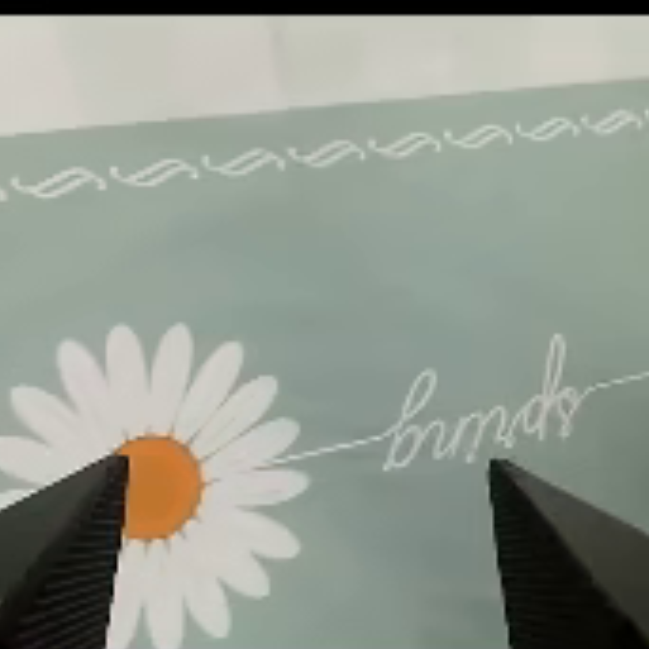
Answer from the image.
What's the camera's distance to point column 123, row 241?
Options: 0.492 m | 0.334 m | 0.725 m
0.334 m
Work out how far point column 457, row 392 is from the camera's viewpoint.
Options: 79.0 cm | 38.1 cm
38.1 cm
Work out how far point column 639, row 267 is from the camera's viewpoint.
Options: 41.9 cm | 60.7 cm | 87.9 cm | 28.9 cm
41.9 cm
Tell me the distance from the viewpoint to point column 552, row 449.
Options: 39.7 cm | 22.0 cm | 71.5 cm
39.7 cm
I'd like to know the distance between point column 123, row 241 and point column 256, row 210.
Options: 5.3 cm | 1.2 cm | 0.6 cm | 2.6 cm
5.3 cm
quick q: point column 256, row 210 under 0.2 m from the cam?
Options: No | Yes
No
